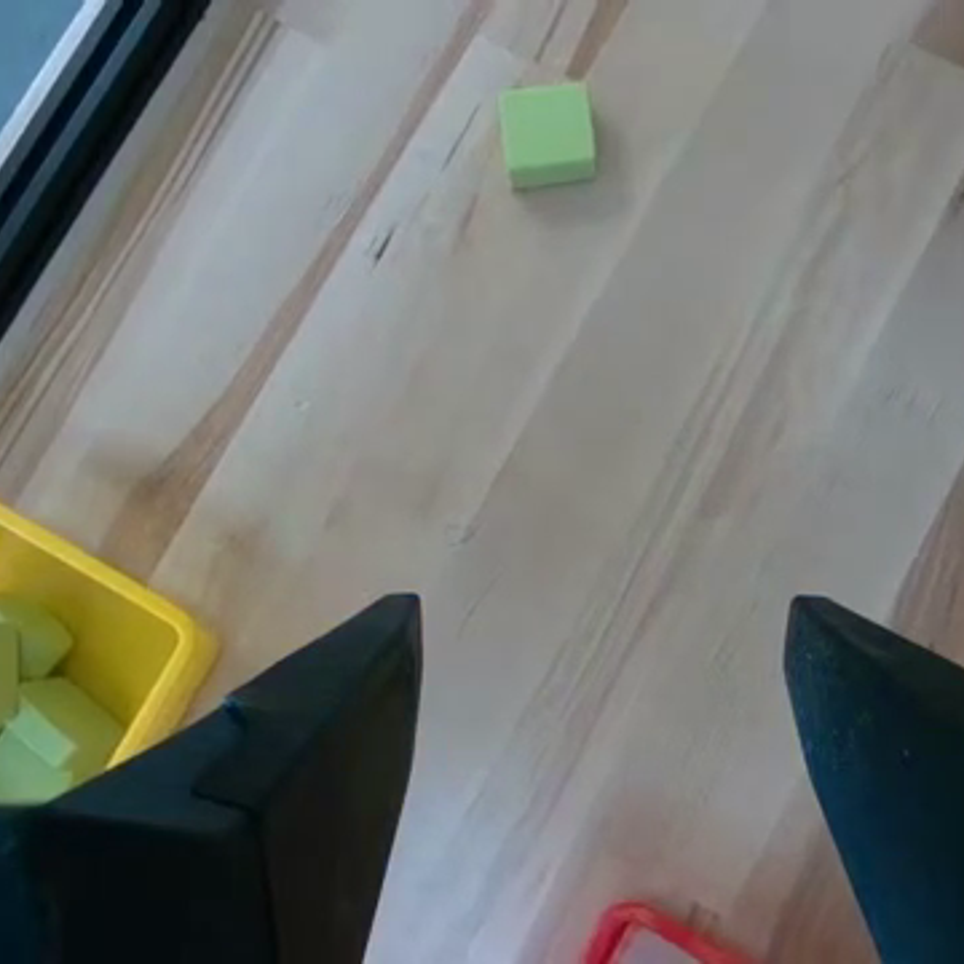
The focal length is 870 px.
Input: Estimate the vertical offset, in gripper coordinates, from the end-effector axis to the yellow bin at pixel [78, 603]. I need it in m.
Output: 0.083 m down
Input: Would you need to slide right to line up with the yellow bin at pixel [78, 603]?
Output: no
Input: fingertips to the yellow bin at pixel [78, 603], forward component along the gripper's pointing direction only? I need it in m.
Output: 0.169 m
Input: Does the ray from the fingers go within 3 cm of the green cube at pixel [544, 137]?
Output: no
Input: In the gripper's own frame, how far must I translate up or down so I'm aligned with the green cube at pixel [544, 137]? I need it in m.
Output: 0.068 m up
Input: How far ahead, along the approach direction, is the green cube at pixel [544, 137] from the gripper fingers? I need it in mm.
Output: 225 mm
